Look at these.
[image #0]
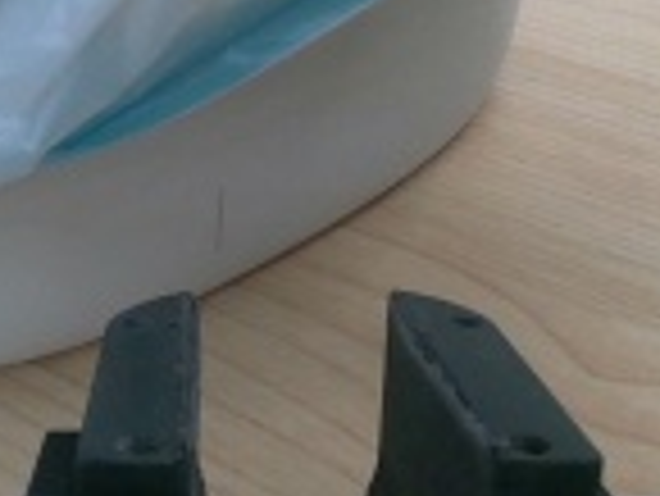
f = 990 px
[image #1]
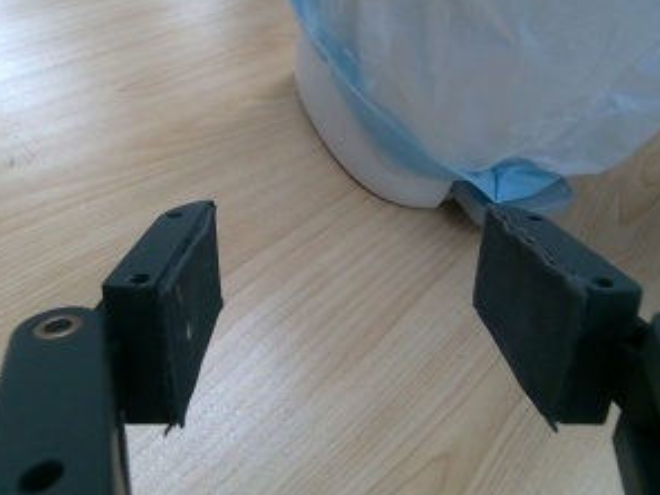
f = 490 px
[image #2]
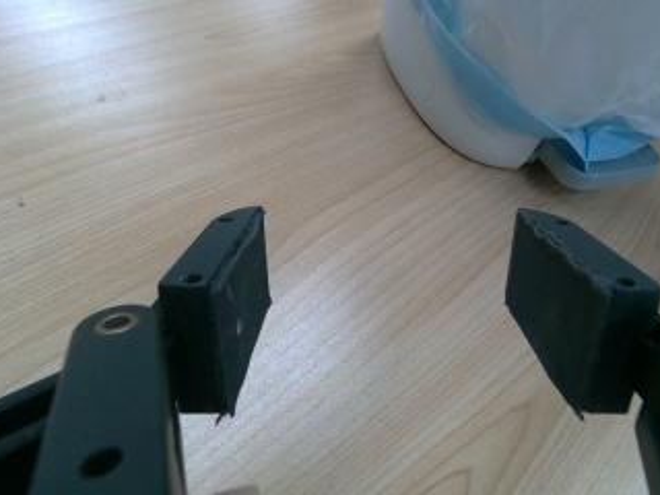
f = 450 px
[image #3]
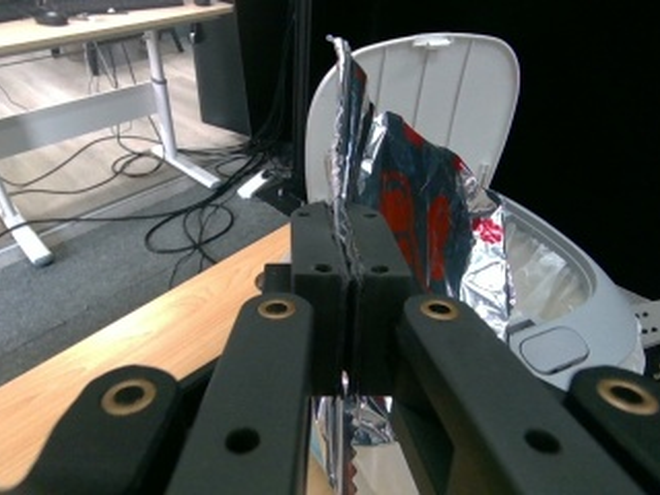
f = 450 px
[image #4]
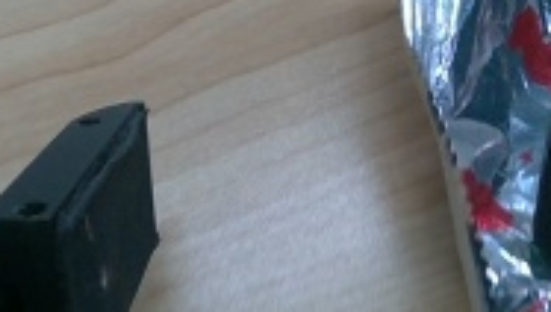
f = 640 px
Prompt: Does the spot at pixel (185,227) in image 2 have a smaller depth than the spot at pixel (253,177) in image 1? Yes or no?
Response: yes

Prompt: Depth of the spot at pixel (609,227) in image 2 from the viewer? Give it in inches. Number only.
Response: 9.9

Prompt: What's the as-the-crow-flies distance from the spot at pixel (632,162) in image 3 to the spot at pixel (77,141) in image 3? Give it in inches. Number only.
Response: 93.7

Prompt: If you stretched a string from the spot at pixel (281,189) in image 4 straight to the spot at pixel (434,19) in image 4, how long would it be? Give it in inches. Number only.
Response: 1.7

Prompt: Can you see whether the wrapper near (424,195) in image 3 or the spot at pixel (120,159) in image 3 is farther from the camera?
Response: spot at pixel (120,159) in image 3

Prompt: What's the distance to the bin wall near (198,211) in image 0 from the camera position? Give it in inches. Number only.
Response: 6.7

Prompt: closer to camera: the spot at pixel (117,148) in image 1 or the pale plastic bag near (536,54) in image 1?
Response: pale plastic bag near (536,54) in image 1

